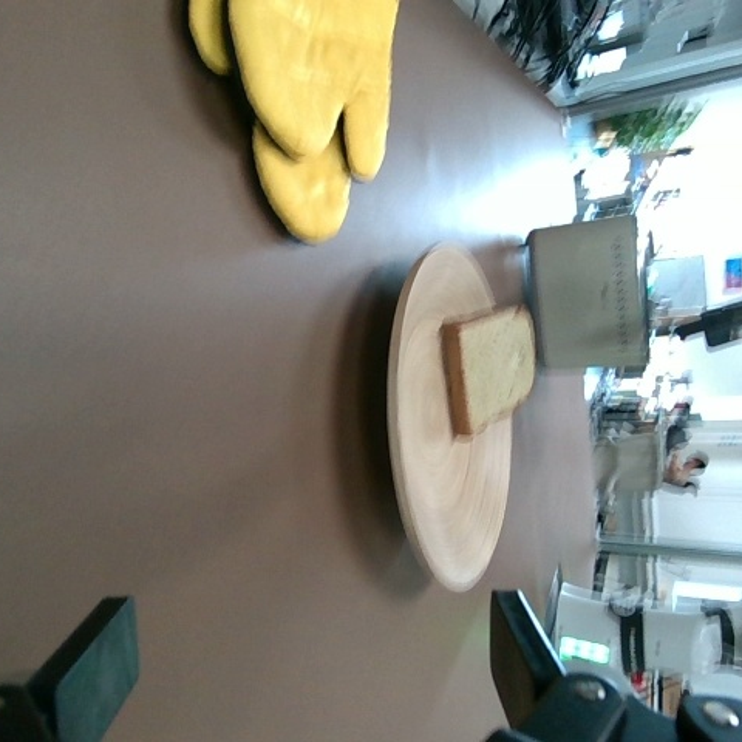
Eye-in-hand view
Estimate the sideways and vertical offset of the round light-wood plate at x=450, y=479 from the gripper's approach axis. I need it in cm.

Move the gripper 9.9 cm right and 6.6 cm down.

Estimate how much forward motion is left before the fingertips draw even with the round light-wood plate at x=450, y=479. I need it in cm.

Approx. 38.6 cm.

